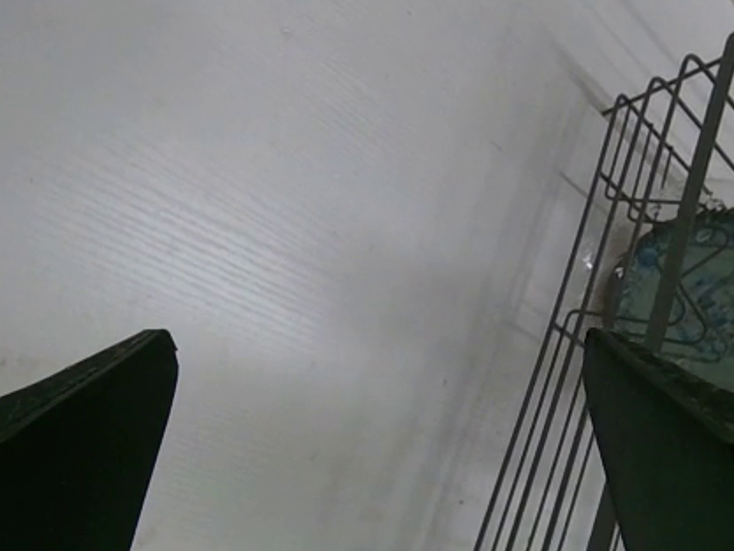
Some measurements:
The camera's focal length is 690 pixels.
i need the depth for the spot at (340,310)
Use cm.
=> 35.5
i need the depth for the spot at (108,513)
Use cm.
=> 11.8
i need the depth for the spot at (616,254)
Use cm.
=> 49.0
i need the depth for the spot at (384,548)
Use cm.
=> 37.3
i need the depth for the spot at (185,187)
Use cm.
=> 30.7
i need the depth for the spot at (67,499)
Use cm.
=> 10.4
